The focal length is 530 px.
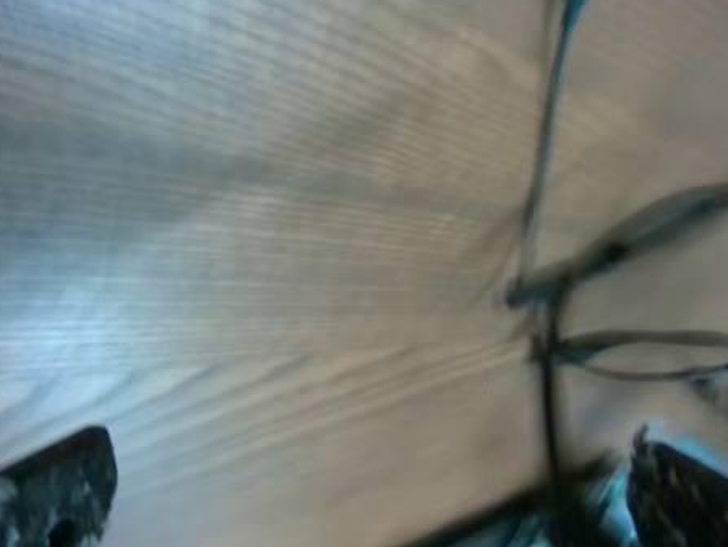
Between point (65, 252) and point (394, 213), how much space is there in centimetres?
13.6

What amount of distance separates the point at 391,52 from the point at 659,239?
0.348 m

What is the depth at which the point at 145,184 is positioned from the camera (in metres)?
0.175

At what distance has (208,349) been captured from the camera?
0.222 m

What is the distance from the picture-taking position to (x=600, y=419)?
590mm

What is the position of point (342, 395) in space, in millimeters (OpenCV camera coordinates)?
(-11, 67, 290)

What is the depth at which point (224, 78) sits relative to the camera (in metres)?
0.174

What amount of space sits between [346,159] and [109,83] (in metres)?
0.092

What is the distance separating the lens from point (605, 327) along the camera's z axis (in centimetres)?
46.8

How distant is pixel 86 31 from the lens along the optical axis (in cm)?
14.6

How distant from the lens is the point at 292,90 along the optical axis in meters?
0.189

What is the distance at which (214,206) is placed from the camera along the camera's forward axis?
19.3 centimetres

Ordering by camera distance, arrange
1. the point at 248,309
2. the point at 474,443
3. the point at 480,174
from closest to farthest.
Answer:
1. the point at 248,309
2. the point at 480,174
3. the point at 474,443

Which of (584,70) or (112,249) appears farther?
(584,70)

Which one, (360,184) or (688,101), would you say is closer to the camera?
(360,184)

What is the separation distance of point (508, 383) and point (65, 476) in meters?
0.364

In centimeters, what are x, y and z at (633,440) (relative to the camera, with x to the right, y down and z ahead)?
(37.8, 23.4, 72.5)

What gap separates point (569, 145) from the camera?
30.4 cm

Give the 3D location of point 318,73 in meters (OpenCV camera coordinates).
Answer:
(-0.016, -0.073, 0.192)

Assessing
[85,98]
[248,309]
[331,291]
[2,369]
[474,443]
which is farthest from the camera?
[474,443]

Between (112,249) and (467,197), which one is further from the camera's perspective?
(467,197)

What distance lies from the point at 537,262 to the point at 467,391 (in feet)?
0.342

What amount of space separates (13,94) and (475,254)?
22.6cm
